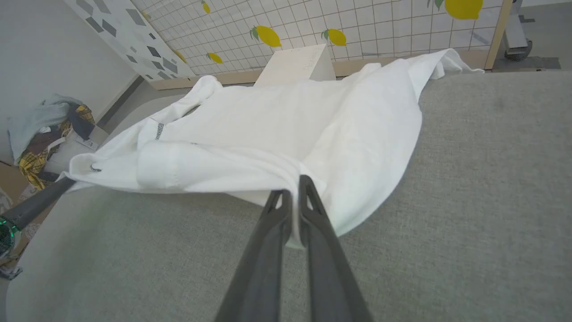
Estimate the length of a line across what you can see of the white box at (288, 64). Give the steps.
True size ≈ 25.1 cm
Edge pixels: (264, 67), (331, 61)
Size in pixels = √((331 − 264)² + (67 − 61)²) = 67 px
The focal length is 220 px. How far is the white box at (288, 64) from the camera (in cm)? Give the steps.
Distance = focal length × true size / size in pixels = 220 × 25.1 / 67 = 82.4 cm
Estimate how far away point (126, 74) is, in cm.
176.7
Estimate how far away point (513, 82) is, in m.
0.195
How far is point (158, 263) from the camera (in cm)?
21.9
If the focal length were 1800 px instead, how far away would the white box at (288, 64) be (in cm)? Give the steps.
Distance = focal length × true size / size in pixels = 1800 × 25.1 / 67 = 674.3 cm
